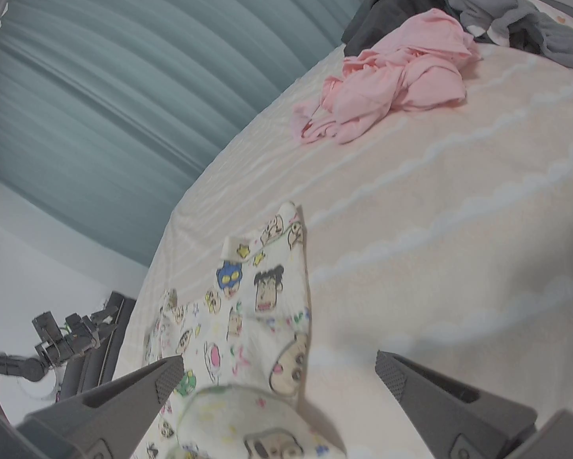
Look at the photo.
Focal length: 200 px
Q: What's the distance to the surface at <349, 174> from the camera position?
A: About 24.3 centimeters.
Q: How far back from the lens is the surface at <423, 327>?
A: About 10.8 centimeters.
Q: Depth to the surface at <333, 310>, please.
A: About 15.9 centimeters.
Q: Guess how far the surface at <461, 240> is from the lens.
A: About 11.9 centimeters.
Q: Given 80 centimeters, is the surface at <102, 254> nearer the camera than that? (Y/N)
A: N.
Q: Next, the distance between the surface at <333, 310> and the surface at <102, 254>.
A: About 275.0 centimeters.
